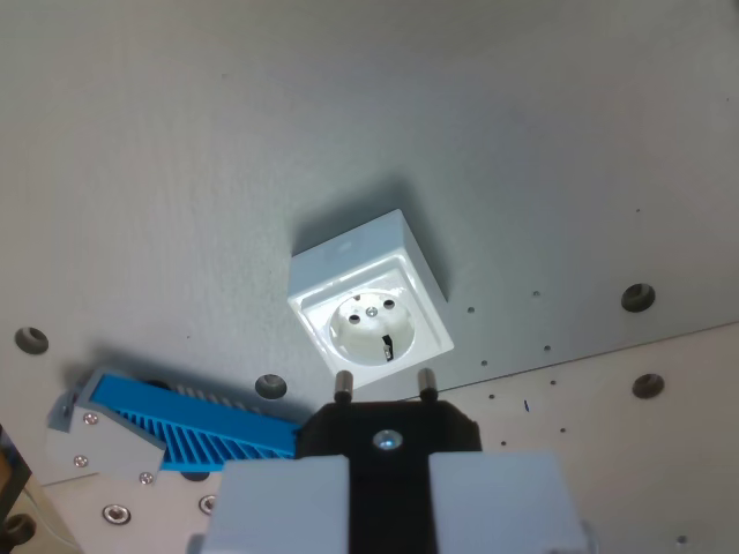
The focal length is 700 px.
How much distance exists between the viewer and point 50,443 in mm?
377

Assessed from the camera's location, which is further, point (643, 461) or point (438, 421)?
point (643, 461)

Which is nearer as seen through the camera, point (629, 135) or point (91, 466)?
point (629, 135)

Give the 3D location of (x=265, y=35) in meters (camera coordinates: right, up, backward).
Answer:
(-0.046, 0.112, -0.310)

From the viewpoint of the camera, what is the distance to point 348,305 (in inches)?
13.11

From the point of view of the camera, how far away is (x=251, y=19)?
30.7cm

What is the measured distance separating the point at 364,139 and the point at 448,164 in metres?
0.043

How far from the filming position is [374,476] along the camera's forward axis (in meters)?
0.109

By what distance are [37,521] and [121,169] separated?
1654 millimetres

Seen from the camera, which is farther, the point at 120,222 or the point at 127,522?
the point at 127,522

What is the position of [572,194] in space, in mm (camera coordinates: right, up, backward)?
(102, 46, -347)

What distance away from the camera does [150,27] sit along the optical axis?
309 mm

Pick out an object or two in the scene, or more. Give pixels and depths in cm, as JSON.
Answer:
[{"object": "matte grey tabletop", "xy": [231, 139], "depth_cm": 33.3}, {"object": "black plastic two-pin plug", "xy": [389, 433], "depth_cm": 11.6}, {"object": "small grey bracket", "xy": [98, 439], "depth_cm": 37.6}, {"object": "white square plastic socket", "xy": [370, 302], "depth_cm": 33.8}, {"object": "lighter perforated panel", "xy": [647, 462], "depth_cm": 43.3}]

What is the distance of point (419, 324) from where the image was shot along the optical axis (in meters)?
0.328

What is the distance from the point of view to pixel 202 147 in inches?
13.20

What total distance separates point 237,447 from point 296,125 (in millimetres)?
182

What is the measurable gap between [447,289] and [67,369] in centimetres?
22.2

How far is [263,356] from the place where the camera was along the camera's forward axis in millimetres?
394
